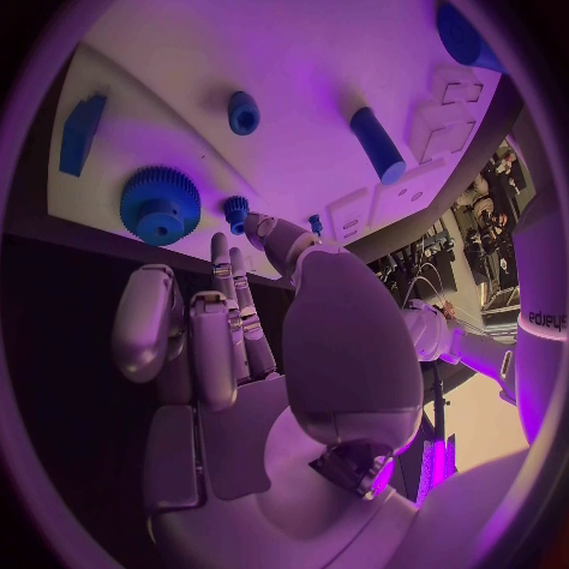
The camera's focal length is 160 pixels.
Give a pixel on a toothed blue gear, and its distance along the optical axis in mm. (159, 204), 82 mm
Estimate how far from the lens the spot at pixel (151, 157) is. 67 mm
Give the pixel coordinates of a much smaller gear. (237, 213)
